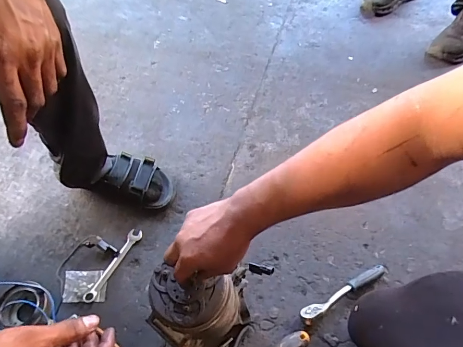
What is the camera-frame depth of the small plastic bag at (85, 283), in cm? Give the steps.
Edges: (63, 286), (106, 286)
Physical size parallel to the image plane ≈ 8.4 cm
Size in pixels = 106 − 63 = 43 px
Focal length ≈ 350 px
Distance = focal length × physical size / size in pixels = 350 × 8.4 / 43 = 68.4 cm
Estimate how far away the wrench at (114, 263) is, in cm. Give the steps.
Edges: (138, 230), (85, 303)
Physical size parallel to the image plane ≈ 18.4 cm
Size in pixels = √((138 − 85)² + (303 − 230)²) = 90 px
Distance = focal length × physical size / size in pixels = 350 × 18.4 / 90 = 71.6 cm
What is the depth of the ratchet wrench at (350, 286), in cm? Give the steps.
Edges: (301, 318), (385, 267)
Physical size parallel to the image plane ≈ 19.5 cm
Size in pixels = √((385 − 301)² + (318 − 267)²) = 98 px
Distance = focal length × physical size / size in pixels = 350 × 19.5 / 98 = 69.6 cm
